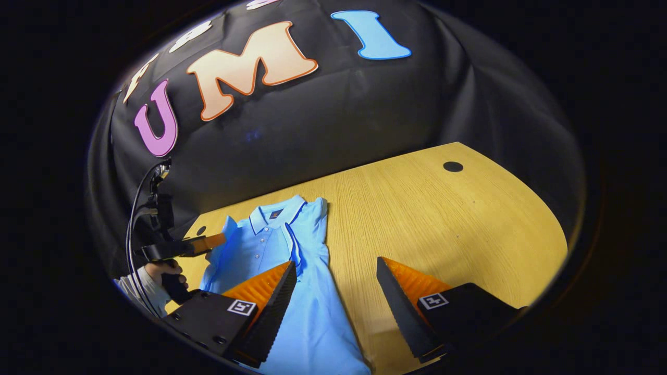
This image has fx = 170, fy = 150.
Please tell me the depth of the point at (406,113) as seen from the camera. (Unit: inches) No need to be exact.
Approx. 16 inches.
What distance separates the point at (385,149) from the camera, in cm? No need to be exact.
Approx. 48 centimeters.
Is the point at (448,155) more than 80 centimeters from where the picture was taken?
No.
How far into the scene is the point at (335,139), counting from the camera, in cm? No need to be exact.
Approx. 44 centimeters.
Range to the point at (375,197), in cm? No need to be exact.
Approx. 36 centimeters.
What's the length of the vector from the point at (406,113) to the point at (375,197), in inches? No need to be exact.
Approx. 12 inches.
